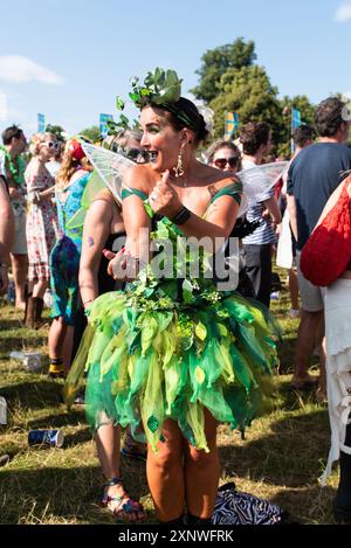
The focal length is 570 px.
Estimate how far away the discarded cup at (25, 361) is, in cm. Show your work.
Edges: (10, 358), (43, 359)
Real size ≈ 29.7 cm
Size in pixels = sqrt((43 - 10)^2 + (359 - 358)^2) = 33 px
Depth = focal length * real size / size in pixels = 570 * 29.7 / 33 = 513.0 cm
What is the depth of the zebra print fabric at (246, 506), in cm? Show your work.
Edges: (212, 514), (282, 513)
Real size ≈ 31.7 cm
Size in pixels = sqrt((282 - 212)^2 + (514 - 513)^2) = 70 px
Depth = focal length * real size / size in pixels = 570 * 31.7 / 70 = 258.1 cm
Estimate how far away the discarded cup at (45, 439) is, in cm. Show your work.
Edges: (27, 436), (64, 438)
Real size ≈ 22.9 cm
Size in pixels = sqrt((64 - 27)^2 + (438 - 436)^2) = 37 px
Depth = focal length * real size / size in pixels = 570 * 22.9 / 37 = 352.8 cm
